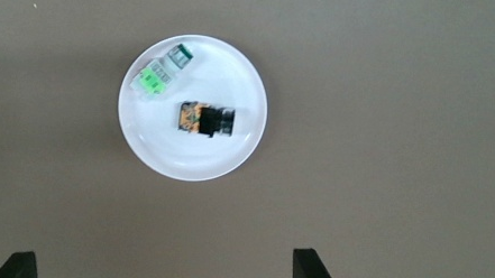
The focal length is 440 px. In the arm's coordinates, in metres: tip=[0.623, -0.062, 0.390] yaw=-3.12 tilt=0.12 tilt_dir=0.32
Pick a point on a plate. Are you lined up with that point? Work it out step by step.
Plate: pixel (219, 76)
Where the gripper would land: (217, 100)
Error right in the picture ≈ 0.002 m
Error up in the picture ≈ 0.030 m
Picture right, in the arm's axes = (cos(yaw), sin(yaw)) = (cos(-3.12), sin(-3.12)) = (-1.000, -0.022)
Picture up, in the arm's axes = (-sin(yaw), cos(yaw)) = (0.022, -1.000)
Move = error right · picture right + error up · picture up = 0.002 · (-1.000, -0.022) + 0.030 · (0.022, -1.000) = (-0.001, -0.030) m
Goal = tip + move = (0.623, -0.062) + (-0.001, -0.030) = (0.622, -0.092) m
Distance to move = √((-0.001)² + (-0.030)²) = 0.030 m
Lined up (within 0.02 m)? 0.030 ≥ 0.02, so no
